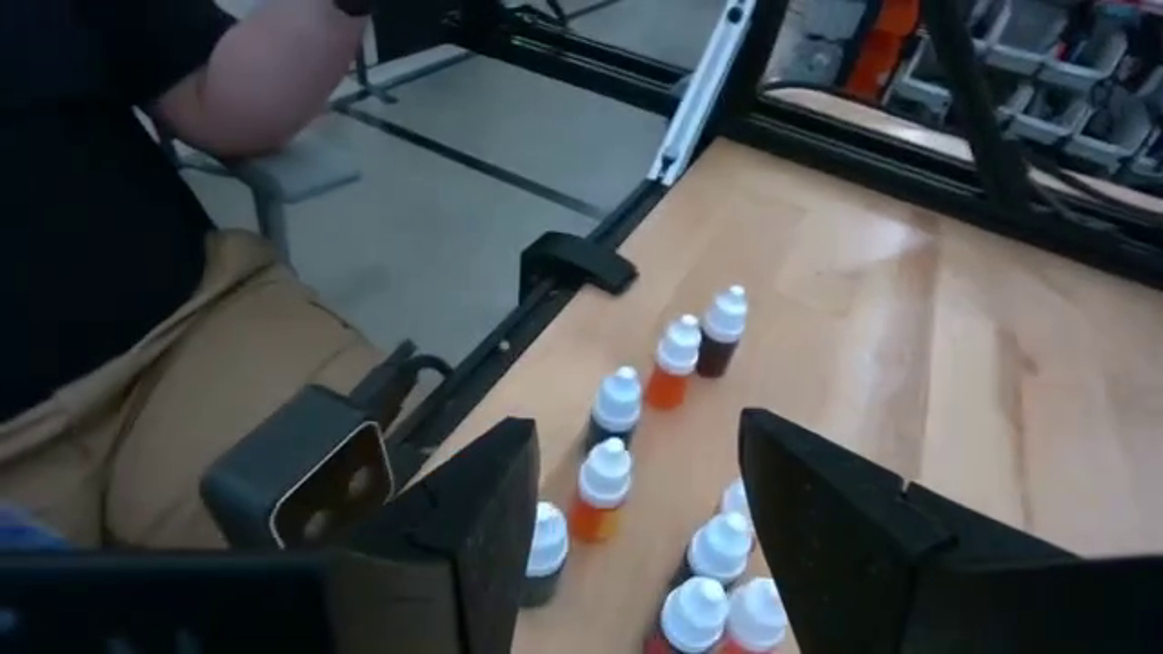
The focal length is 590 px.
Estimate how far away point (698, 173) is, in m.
0.440
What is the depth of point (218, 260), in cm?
47.1
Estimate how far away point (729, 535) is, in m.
0.178
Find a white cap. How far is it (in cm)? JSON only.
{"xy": [696, 605], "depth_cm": 16.6}
